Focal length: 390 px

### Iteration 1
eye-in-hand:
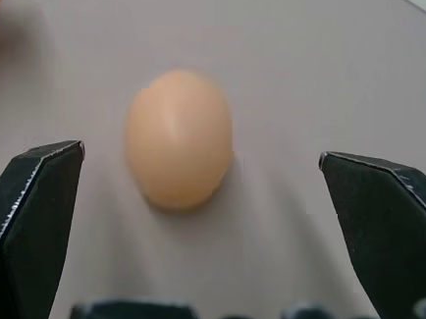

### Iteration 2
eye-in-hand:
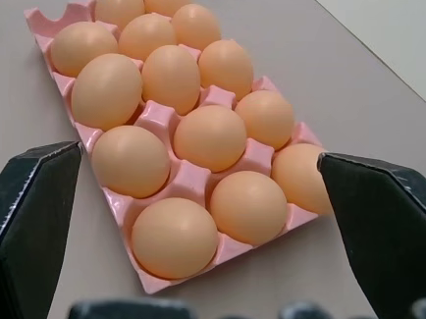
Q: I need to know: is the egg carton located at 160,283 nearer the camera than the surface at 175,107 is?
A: Yes
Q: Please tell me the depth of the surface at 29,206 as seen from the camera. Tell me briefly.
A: Looks like 2.5 in.
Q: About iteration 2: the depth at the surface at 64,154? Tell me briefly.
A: Depth: 3.4 in.
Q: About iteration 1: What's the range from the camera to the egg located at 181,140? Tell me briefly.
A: Somewhere near 5.0 in.
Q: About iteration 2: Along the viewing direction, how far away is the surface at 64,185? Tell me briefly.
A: Close to 3.3 in.
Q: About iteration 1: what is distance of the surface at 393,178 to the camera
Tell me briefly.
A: That's 3.0 in.
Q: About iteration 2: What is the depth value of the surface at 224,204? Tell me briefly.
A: Maybe 8.3 in.
